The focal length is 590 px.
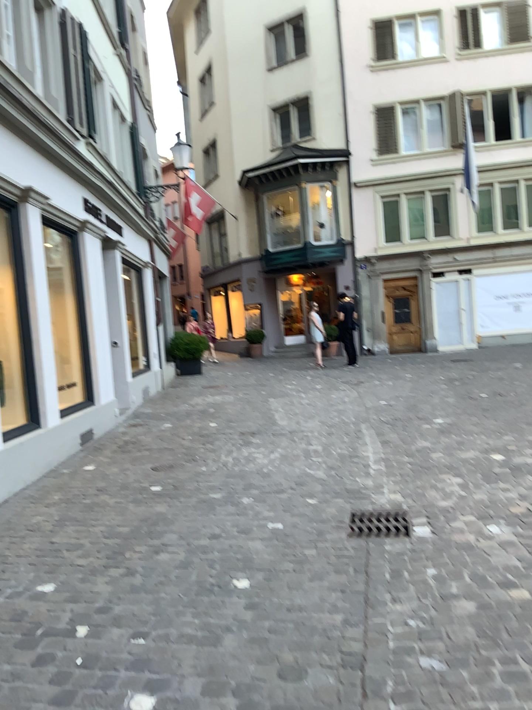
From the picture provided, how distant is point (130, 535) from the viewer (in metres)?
3.70

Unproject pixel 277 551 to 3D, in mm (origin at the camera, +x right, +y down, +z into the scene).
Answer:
(69, 1157, 3342)

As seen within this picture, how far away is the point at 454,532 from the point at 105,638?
6.60ft

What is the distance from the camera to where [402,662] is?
2.18 metres

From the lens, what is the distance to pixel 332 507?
4074mm

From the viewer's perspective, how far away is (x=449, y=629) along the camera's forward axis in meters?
2.38

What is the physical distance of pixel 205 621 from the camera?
2.57 m

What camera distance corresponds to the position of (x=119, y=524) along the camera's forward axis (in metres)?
3.92

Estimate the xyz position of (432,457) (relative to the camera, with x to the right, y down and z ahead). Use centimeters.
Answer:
(141, 93, 498)

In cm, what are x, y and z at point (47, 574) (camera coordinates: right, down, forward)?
(-117, 121, 316)

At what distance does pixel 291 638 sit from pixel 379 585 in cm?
62

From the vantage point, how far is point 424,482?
4422 millimetres

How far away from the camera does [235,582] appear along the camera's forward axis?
2.95 metres

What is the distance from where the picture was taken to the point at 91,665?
228cm
